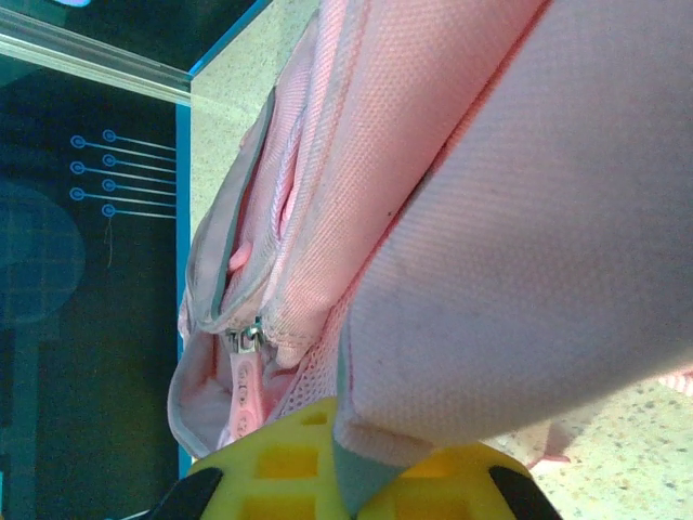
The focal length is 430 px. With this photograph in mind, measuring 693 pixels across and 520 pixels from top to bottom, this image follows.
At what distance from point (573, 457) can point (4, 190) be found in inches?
25.92

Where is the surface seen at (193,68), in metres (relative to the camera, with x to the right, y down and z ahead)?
(-0.239, -0.302, 0.649)

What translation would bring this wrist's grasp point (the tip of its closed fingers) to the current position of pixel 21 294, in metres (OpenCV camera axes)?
(-0.413, 0.003, 0.435)

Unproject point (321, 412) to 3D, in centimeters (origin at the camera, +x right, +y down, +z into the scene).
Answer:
(-0.5, 2.9, 8.2)

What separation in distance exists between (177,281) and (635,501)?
617 millimetres

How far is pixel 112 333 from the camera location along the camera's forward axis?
23.38 inches

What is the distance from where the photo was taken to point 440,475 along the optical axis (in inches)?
2.43

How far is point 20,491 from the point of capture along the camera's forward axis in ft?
1.67

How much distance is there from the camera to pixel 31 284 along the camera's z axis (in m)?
0.54

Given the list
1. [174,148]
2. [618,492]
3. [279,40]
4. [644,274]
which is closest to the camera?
[644,274]

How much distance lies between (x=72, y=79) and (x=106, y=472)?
21.51 inches

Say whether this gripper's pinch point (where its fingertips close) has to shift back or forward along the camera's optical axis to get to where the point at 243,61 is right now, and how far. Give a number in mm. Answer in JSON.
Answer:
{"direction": "forward", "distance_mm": 419}

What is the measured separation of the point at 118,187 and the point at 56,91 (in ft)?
0.48

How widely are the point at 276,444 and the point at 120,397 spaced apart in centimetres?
62.8

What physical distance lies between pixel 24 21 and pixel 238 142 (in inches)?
12.55

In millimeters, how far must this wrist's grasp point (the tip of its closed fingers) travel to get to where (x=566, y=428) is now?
185

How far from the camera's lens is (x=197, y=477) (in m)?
0.06

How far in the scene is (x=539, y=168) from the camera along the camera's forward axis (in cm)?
5.0

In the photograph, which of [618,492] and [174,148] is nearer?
[618,492]

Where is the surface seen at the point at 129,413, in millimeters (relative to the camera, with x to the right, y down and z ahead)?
(-312, 213, 600)

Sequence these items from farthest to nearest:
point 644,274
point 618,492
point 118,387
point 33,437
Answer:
point 118,387
point 33,437
point 618,492
point 644,274

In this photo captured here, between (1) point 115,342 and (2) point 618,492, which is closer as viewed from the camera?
(2) point 618,492

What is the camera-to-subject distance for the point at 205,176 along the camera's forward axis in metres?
0.57

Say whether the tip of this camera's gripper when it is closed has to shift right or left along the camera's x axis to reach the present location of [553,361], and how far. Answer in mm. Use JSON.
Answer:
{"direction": "right", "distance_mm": 23}

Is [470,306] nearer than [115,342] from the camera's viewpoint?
Yes

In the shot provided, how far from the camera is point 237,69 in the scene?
0.52m

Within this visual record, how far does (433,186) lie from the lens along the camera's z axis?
59mm
